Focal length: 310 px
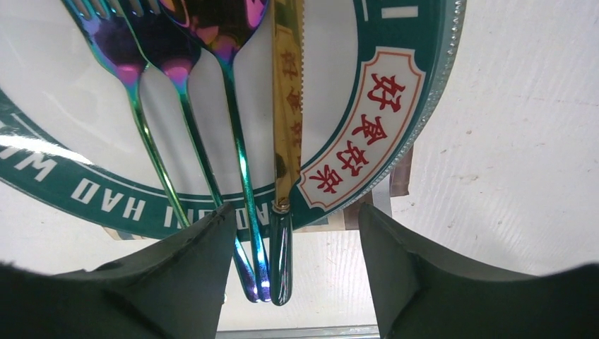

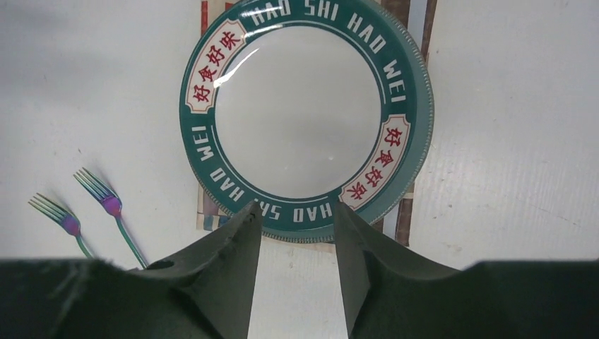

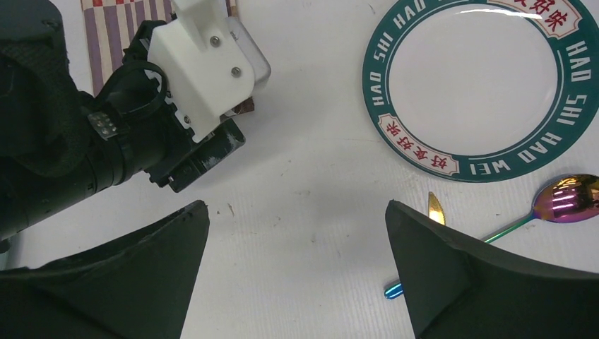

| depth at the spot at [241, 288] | 0.34 meters. |
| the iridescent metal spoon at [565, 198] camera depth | 0.26 meters. |
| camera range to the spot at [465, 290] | 0.08 meters. |
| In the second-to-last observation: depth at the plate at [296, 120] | 0.27 meters. |
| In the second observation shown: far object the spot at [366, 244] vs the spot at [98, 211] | The spot at [98, 211]. |
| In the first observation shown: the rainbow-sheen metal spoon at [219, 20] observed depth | 0.11 meters. |
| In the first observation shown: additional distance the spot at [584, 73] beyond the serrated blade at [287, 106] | 0.02 meters. |
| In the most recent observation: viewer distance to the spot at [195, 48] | 0.17 meters. |
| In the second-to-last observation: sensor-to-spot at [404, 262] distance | 0.08 meters. |
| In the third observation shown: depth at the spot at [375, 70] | 0.30 meters. |
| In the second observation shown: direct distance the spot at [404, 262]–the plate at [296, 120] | 0.21 meters. |
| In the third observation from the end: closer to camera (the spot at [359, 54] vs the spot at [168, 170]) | The spot at [359, 54]. |
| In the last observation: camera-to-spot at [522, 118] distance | 0.29 meters. |
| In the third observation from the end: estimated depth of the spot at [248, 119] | 0.14 meters. |
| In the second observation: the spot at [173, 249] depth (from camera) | 0.34 meters. |
